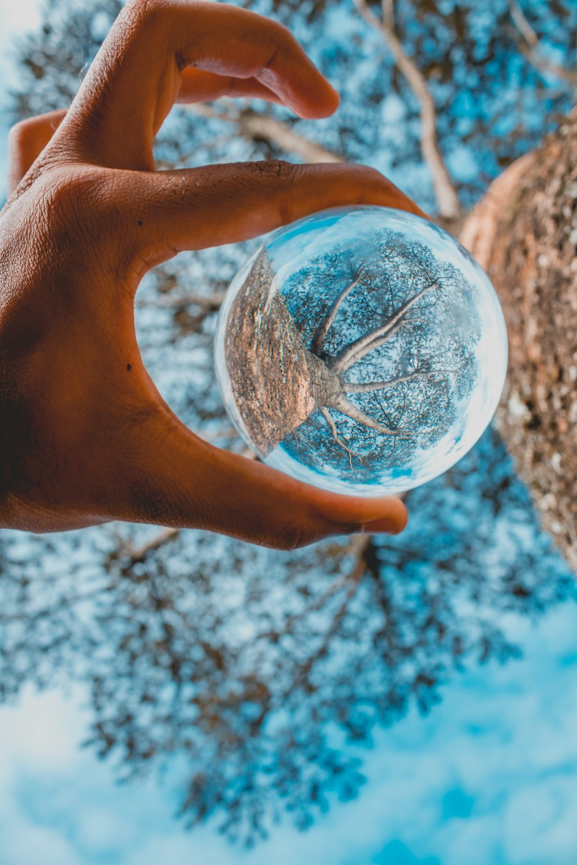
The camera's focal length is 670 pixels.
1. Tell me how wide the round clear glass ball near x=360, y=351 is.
0.080 m
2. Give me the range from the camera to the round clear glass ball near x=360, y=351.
0.174 m
